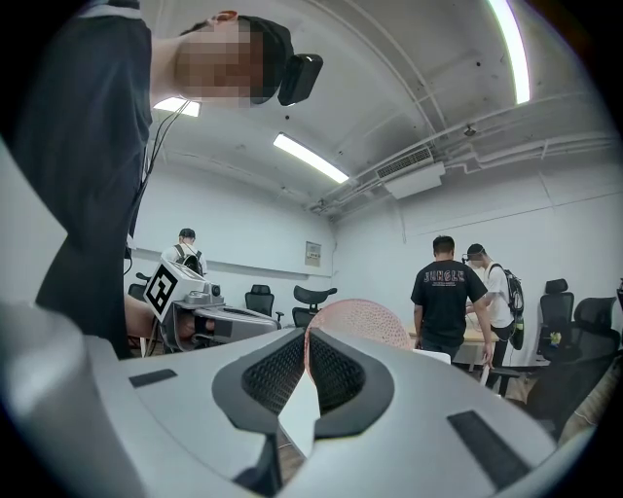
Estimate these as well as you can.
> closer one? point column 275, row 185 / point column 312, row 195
Pretty sure it's point column 275, row 185.
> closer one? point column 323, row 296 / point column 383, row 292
Pretty sure it's point column 323, row 296.
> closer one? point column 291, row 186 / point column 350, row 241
Pretty sure it's point column 291, row 186.
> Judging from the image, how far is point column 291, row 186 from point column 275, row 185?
Close to 1.1 ft.
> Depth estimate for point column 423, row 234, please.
Depth: 7.4 ft.
